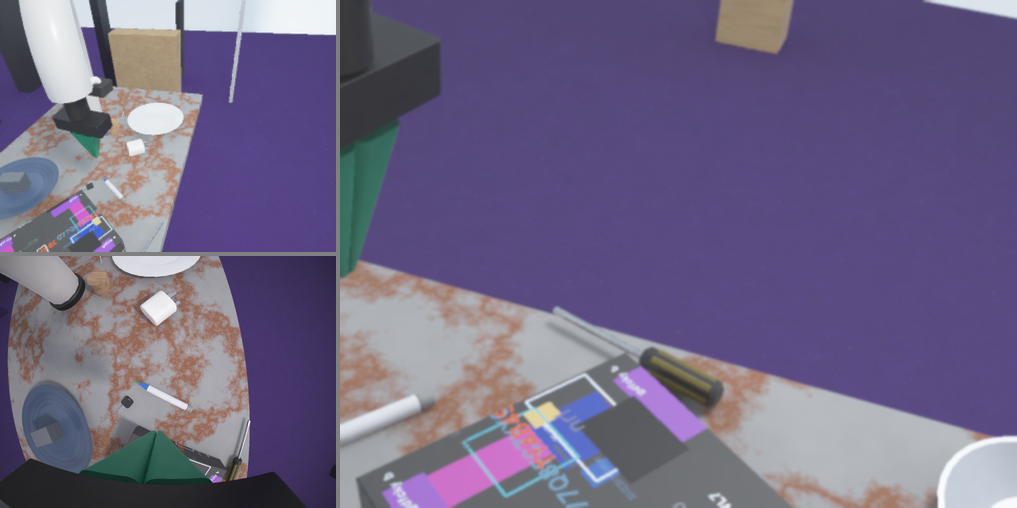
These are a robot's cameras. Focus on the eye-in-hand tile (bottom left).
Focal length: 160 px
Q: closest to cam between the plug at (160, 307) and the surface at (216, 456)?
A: the plug at (160, 307)
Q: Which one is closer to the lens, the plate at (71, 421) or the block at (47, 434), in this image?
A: the block
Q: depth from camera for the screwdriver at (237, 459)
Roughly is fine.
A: about 0.26 metres
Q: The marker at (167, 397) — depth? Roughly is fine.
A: about 0.26 metres
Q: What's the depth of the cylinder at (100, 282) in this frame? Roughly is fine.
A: about 0.22 metres
